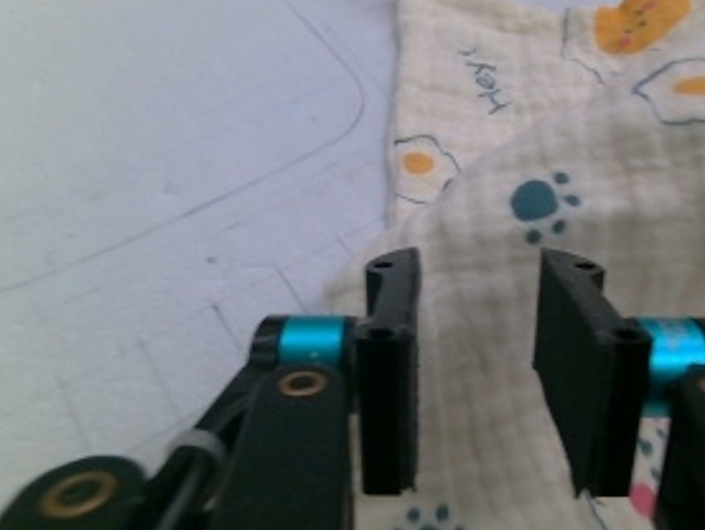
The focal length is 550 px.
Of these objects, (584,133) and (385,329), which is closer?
(385,329)

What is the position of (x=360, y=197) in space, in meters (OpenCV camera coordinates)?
(0.003, -0.021, 0.174)

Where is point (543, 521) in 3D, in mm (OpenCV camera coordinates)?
(38, 51, 105)

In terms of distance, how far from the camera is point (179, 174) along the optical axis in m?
0.179

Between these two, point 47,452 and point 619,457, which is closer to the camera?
point 619,457

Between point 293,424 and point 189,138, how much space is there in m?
0.144

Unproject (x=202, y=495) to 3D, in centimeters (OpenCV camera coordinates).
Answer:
(-1.6, 2.5, 6.1)

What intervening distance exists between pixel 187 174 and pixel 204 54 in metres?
0.058

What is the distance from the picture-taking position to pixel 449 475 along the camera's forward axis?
11.4cm

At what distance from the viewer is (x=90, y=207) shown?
0.172m

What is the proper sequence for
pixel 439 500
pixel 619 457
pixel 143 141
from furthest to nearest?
pixel 143 141 > pixel 439 500 > pixel 619 457

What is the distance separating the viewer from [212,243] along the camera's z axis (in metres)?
0.165

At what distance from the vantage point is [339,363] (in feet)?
0.264

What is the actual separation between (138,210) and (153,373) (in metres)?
0.053

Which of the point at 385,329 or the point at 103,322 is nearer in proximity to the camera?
the point at 385,329

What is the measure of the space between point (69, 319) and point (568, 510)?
13.0 centimetres

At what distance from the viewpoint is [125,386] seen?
5.60 inches

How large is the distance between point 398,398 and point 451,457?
50mm

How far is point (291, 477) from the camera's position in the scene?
5.6cm

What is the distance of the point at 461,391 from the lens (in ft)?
0.384

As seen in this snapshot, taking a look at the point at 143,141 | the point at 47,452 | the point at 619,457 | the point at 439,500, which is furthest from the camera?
the point at 143,141

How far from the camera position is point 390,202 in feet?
0.564

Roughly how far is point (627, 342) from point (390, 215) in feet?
0.349
